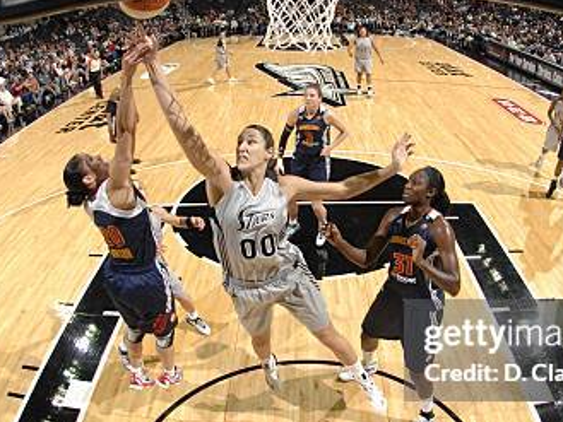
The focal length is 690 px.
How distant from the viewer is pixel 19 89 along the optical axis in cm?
1651

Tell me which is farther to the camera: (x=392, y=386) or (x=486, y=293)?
(x=486, y=293)

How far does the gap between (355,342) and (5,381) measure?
3.24m

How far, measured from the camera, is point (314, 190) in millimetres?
4432

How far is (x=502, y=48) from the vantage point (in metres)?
22.7

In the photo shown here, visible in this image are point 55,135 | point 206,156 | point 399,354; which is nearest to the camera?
point 206,156

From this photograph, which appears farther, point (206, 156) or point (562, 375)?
point (562, 375)

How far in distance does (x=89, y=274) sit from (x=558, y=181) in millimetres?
7257

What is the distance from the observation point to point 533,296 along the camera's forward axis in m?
7.47

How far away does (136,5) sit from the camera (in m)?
4.41

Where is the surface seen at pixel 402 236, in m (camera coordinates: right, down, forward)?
(0.84, 0.18, 4.72)

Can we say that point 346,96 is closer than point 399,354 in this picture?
No

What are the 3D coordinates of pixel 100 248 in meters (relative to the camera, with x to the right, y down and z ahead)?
(-2.28, 0.48, 8.80)

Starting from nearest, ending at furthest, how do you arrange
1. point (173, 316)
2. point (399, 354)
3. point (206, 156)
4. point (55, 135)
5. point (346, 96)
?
point (206, 156) < point (173, 316) < point (399, 354) < point (55, 135) < point (346, 96)

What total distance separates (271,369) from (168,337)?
0.88 metres

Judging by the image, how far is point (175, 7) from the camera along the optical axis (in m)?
30.8

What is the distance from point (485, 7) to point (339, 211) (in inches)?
1009

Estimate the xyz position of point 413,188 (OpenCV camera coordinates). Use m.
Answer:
(0.87, -0.15, 4.51)

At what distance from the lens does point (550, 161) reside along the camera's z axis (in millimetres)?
12069

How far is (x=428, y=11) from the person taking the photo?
32295 mm

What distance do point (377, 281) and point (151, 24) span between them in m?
21.5

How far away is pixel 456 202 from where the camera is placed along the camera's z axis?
9.98 m

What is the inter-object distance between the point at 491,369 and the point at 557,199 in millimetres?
4671
